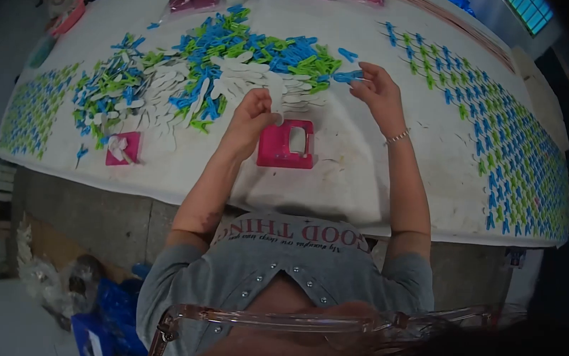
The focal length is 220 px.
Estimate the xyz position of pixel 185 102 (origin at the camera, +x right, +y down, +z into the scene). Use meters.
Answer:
(-0.238, -0.189, 0.474)

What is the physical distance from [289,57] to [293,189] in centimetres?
31.4

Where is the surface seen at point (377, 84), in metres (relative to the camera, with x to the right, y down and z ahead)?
(0.162, -0.162, 0.330)

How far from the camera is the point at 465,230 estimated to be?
43.3 cm

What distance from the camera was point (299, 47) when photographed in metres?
0.48

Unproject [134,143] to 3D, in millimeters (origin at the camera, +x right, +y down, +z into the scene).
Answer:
(-397, -99, 482)

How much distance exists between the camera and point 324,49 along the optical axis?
49.4 centimetres

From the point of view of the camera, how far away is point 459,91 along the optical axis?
1.615ft

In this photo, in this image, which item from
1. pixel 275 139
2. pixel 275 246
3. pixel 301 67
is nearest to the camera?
pixel 275 246

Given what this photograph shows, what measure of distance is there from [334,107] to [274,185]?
230mm

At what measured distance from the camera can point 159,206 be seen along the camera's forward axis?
1.20m

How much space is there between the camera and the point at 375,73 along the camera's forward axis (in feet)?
1.04

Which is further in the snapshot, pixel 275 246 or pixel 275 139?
pixel 275 139

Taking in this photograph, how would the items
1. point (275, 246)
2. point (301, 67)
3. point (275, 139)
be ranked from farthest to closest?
point (301, 67) > point (275, 139) > point (275, 246)

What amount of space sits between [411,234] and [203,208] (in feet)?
1.22

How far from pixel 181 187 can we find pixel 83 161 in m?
0.40

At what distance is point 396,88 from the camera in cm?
30.9

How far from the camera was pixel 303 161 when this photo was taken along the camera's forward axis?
1.464 feet

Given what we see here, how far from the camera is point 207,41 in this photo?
0.47m

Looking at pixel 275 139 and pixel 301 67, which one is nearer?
pixel 275 139

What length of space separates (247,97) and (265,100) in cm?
3.3

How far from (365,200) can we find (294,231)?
221 mm
